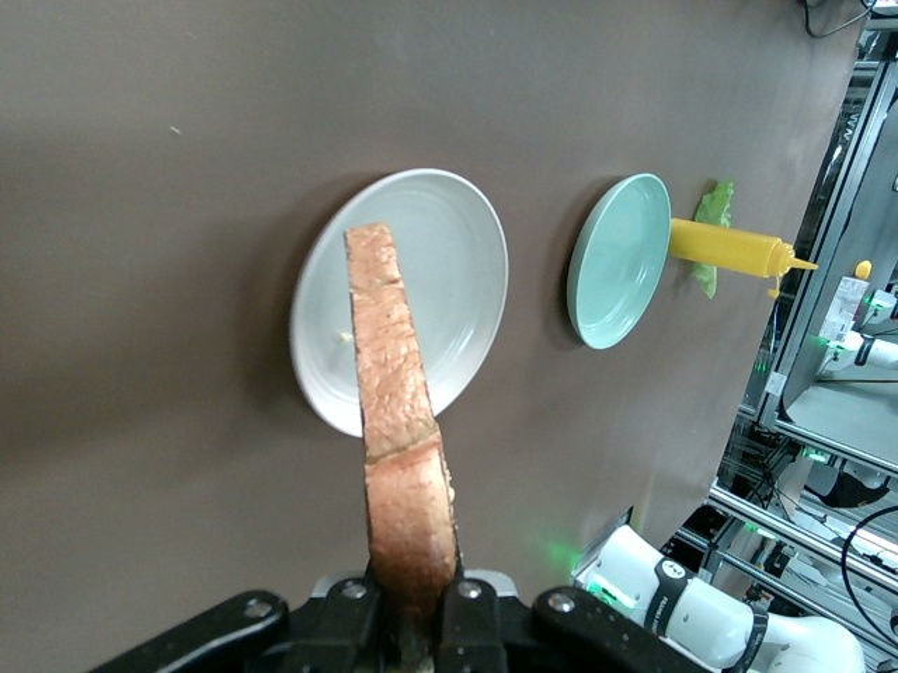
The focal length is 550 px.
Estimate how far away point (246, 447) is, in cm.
35.8
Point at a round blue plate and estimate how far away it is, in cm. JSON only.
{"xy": [625, 237], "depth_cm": 62.4}
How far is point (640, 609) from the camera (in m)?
0.89
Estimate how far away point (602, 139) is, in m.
0.53
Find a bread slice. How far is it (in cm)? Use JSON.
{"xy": [413, 546], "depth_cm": 11.5}
